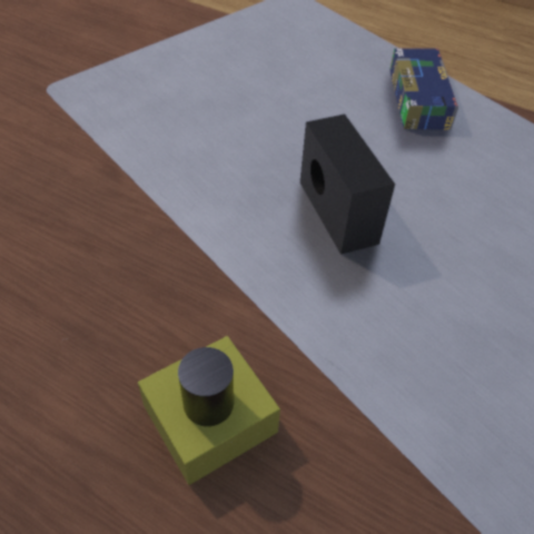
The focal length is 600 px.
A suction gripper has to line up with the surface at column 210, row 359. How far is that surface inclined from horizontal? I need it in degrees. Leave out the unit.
0
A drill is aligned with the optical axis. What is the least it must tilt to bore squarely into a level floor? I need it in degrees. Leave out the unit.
40
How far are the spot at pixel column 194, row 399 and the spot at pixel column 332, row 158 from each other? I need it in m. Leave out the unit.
0.22
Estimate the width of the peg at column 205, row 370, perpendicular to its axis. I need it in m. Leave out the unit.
0.03
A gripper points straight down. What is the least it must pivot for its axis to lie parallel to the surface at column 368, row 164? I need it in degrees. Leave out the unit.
90
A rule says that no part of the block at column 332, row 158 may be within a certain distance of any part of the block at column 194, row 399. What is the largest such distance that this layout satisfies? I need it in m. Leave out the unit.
0.13
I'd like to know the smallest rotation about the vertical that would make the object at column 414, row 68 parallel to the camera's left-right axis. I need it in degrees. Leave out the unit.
90
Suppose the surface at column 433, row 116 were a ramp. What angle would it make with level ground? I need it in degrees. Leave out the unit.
90
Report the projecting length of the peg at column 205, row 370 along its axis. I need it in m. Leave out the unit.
0.04
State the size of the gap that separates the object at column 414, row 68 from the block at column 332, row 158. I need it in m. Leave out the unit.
0.09
